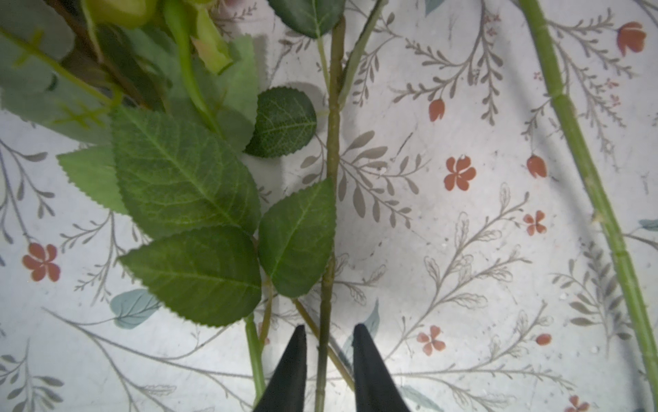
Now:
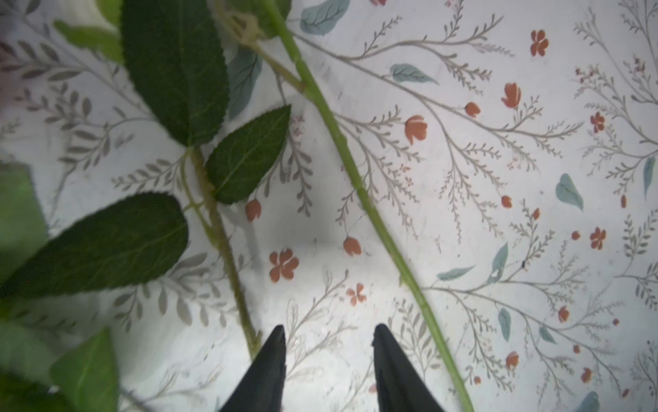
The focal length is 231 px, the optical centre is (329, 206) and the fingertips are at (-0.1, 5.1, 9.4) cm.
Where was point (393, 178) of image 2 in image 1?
[595, 94]
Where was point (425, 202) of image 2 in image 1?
[633, 128]
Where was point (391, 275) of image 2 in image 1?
[581, 209]
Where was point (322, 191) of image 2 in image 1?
[510, 98]
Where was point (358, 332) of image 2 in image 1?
[532, 268]
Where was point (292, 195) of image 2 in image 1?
[478, 99]
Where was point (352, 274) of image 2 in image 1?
[533, 199]
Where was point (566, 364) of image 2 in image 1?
out of view
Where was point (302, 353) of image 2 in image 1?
[466, 275]
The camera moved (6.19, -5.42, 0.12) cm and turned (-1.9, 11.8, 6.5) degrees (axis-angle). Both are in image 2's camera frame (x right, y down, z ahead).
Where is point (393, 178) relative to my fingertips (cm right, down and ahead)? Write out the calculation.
Same point in image 1: (595, 94)
Lens distortion: small
With the camera's turn undone = (595, 94) rotated by (1.9, -11.8, -6.5) degrees = (496, 82)
Parallax in x = 496 - 393 = 103 px
Pixels from centre = 496 - 329 = 167 px
Depth = (focal length · move right - pixels from centre · move ahead) / parallax = (231 · 6.19 - 167 · 0.12) / 103 = (1429.89 - 20.04) / 103 = 1409.85 / 103 = 13.7 cm
Right of the camera ≈ 3.8 cm
Down from the camera ≈ -1.5 cm
From the fingertips = (right, down, depth) - fingertips = (3.8, -1.5, 13.7) - (-0.1, 5.1, 9.4) = (3.9, -6.6, 4.3) cm
Would the fingertips close on that exact spot? no
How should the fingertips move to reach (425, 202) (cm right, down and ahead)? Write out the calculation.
Same point in image 1: (633, 128)
Lens distortion: small
With the camera's turn undone = (633, 128) rotated by (1.9, -11.8, -6.5) degrees = (524, 110)
Parallax in x = 524 - 425 = 99 px
Pixels from centre = 524 - 329 = 195 px
Depth = (focal length · move right - pixels from centre · move ahead) / parallax = (231 · 6.19 - 195 · 0.12) / 99 = (1429.89 - 23.4) / 99 = 1406.49 / 99 = 14.2 cm
Right of the camera = (x - centre x) · depth / focal length = (425 - 329) · 14.2 / 231 = 5.9 cm
Down from the camera = (y - centre y) · depth / focal length = (202 - 206) · 14.2 / 231 = -0.2 cm
From the fingertips = (right, down, depth) - fingertips = (5.9, -0.2, 14.2) - (-0.1, 5.1, 9.4) = (6.0, -5.3, 4.8) cm
Would the fingertips close on that exact spot? no
